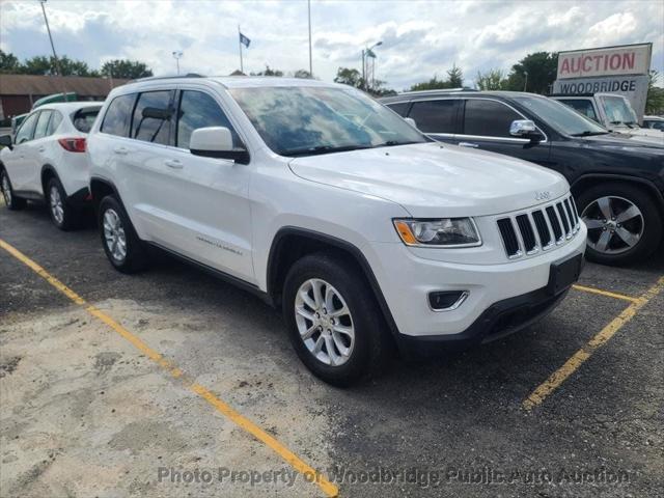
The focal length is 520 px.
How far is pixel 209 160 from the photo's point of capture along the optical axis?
373 cm

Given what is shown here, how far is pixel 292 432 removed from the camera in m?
2.74

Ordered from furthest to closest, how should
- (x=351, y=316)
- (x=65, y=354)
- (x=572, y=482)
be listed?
(x=65, y=354)
(x=351, y=316)
(x=572, y=482)

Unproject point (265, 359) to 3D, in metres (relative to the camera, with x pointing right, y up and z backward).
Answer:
(-0.45, -0.75, -3.52)

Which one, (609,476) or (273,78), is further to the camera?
(273,78)

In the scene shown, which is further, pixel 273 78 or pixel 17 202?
pixel 17 202

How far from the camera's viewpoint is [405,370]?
10.9ft

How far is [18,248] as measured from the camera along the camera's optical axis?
6.39 metres

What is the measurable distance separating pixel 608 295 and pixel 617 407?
1.92 metres

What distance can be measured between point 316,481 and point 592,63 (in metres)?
17.0

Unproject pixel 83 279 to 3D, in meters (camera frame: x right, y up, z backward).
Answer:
(-2.49, -0.31, -5.21)

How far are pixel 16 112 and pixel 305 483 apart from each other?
6644cm

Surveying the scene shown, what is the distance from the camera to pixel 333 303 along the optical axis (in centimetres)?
300

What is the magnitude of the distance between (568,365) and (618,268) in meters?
2.48

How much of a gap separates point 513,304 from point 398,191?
2.69 feet

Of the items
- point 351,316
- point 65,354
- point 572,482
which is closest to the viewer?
point 572,482

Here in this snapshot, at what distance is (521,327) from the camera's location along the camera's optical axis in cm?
287

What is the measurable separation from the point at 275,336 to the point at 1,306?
8.41 feet

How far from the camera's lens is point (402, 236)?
257cm

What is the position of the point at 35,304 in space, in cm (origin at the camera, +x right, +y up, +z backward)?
(-260, -49, -457)

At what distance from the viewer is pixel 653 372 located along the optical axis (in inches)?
128

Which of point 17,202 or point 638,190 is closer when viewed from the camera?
point 638,190

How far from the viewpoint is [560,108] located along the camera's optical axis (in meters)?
6.37
